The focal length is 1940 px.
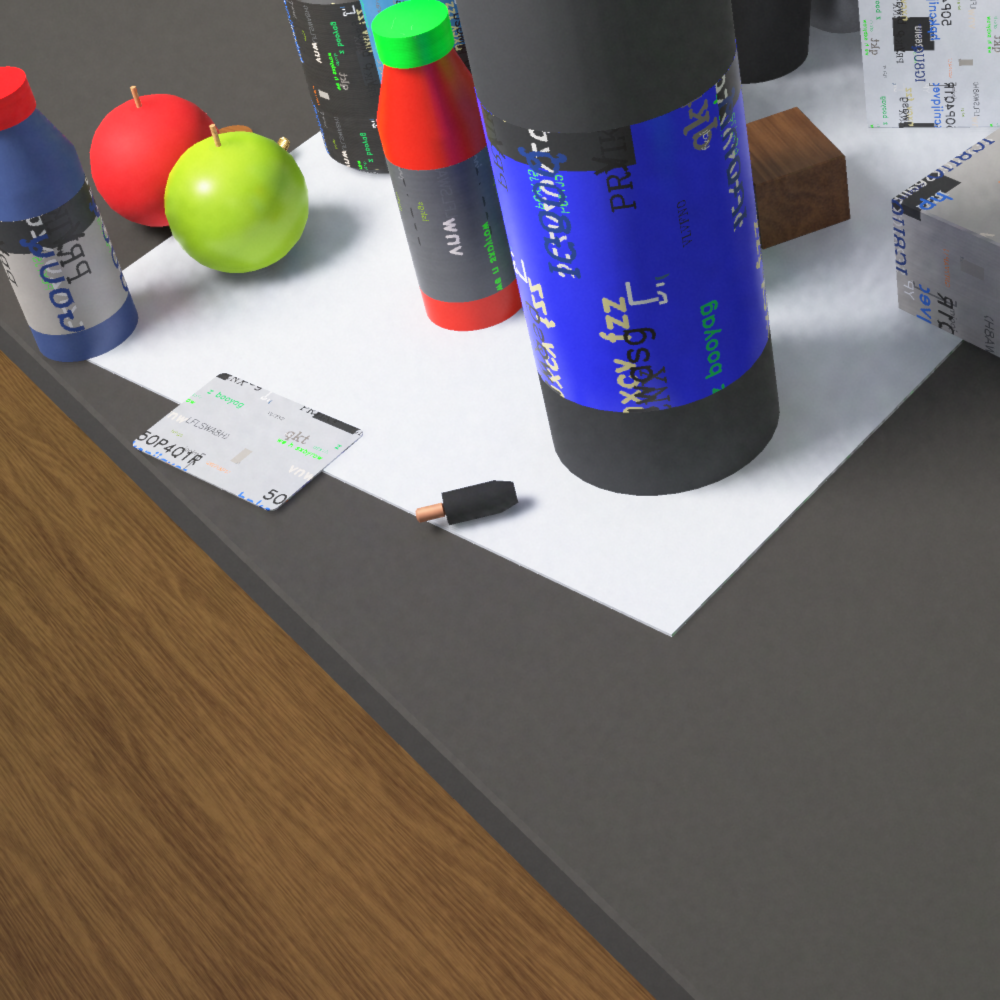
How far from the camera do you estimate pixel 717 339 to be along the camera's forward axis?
67.7 cm

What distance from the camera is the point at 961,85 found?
2.778ft

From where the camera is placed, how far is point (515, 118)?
625 mm

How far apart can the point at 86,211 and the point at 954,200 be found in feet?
1.172

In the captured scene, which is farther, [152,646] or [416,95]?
[152,646]

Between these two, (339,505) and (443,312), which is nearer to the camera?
(339,505)

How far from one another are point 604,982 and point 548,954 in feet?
0.157

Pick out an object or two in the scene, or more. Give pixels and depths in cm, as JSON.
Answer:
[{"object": "block", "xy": [795, 177], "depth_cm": 80.2}, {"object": "card", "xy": [248, 441], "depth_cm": 78.5}]

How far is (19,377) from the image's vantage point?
202.9 centimetres

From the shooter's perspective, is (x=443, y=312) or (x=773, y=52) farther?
(x=773, y=52)

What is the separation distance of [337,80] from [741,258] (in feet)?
0.956

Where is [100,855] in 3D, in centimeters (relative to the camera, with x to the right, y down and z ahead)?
(-31.0, 27.6, 150.9)

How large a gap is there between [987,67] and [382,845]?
0.825 m

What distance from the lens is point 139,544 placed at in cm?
178.6

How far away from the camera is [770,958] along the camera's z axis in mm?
559

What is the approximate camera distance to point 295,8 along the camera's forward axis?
87.6 centimetres

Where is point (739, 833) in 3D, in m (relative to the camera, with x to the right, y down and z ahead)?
(0.073, 0.102, 0.594)

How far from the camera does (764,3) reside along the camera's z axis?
35.04 inches
